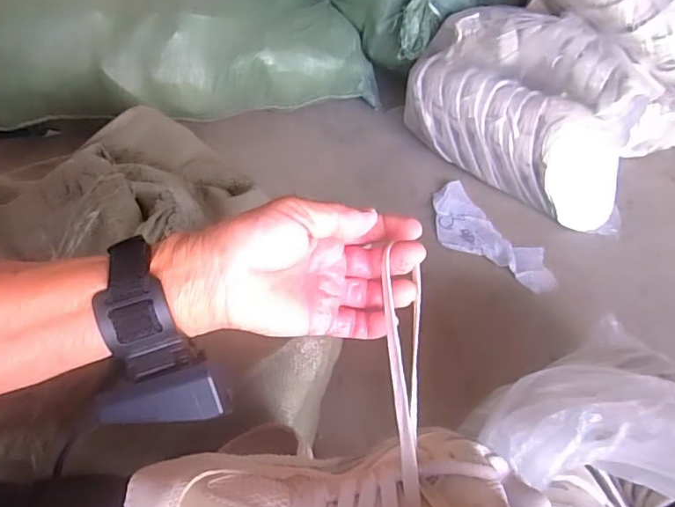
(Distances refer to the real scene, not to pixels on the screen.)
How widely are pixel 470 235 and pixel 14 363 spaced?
2.799ft

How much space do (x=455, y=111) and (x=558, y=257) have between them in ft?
1.131

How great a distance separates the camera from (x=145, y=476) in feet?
0.881

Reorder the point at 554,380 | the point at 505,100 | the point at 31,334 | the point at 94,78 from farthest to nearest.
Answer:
the point at 94,78 → the point at 505,100 → the point at 554,380 → the point at 31,334

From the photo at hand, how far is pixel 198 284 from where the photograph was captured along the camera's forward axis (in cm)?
28.2

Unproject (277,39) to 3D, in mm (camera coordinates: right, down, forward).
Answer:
(-132, -472, 1163)

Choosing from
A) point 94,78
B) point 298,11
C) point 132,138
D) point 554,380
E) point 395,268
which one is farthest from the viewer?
point 298,11

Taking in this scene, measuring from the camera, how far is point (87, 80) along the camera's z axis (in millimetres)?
1117

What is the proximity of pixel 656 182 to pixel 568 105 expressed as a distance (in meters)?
0.307

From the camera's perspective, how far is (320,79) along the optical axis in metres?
1.215

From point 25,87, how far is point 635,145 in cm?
129.8

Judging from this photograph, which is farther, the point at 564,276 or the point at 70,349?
the point at 564,276

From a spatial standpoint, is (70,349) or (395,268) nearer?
(70,349)

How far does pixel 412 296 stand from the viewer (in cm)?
31.9

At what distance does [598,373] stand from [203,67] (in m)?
0.963

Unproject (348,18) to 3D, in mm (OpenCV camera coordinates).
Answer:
(28, -569, 1276)

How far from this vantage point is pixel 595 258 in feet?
3.149

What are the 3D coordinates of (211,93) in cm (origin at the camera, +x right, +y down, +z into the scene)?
(-27.5, -34.9, 115.2)

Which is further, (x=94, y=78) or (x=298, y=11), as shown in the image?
(x=298, y=11)

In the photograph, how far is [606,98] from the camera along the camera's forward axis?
35.09 inches

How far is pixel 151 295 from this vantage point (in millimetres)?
271

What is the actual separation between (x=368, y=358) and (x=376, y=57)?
2.608 feet

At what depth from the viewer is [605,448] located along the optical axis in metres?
0.481
